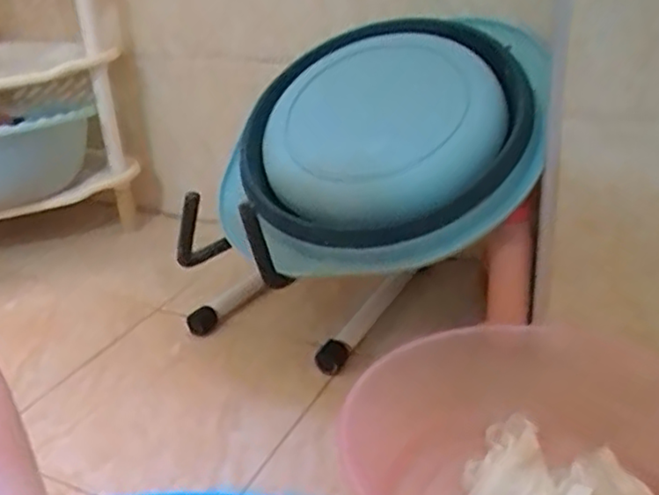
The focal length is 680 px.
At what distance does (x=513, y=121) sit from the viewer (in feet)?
2.25

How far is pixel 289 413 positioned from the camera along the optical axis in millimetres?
730

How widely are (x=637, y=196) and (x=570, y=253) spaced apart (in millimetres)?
93

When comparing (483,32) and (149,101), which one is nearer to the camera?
(483,32)

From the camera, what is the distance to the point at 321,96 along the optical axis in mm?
856

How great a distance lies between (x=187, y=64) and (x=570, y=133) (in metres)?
0.64

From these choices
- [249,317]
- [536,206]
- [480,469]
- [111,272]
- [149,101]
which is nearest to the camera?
[480,469]

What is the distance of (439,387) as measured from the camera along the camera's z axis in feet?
2.49

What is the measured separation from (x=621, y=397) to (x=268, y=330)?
432mm

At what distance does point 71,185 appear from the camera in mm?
1152

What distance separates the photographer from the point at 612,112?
63.0 centimetres

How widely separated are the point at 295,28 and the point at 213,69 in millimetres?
170

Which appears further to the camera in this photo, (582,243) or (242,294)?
(242,294)

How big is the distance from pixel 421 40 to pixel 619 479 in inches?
20.68

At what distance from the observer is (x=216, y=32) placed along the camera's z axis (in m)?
1.03

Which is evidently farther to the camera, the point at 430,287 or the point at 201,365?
the point at 430,287

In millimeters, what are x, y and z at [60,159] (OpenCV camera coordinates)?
(-453, -148, 1133)

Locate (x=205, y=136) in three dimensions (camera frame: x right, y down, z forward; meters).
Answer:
(-0.206, -0.184, 1.120)

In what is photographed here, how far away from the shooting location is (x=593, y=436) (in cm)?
68.1

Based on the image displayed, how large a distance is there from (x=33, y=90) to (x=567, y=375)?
1.06m

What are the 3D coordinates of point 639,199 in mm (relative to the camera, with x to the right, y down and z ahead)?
(314, -49, 685)

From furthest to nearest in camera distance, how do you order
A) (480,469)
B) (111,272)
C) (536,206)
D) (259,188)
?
(111,272), (259,188), (536,206), (480,469)

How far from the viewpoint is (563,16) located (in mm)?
593
